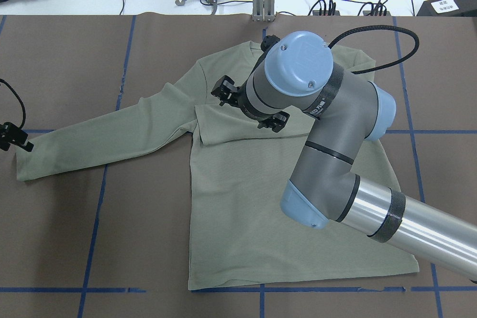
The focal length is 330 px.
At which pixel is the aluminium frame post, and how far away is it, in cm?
(262, 10), 99.1 cm
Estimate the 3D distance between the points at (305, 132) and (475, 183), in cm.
45.2
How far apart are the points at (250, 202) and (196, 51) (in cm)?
49.0
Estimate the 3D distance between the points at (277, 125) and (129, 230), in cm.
44.7
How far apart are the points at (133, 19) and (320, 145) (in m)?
0.865
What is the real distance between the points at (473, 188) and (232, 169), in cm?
61.7
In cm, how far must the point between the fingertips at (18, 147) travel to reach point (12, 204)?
14.4
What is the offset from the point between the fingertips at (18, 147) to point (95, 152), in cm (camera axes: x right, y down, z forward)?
18.2, 1.1, 2.4
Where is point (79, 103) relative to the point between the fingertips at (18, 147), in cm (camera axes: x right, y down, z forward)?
10.5, -12.8, 8.4
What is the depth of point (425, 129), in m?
0.904
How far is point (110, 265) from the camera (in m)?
0.771
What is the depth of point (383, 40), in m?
1.018
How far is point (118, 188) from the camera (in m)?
0.833
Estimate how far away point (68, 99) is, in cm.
93.0
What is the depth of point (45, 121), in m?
0.897
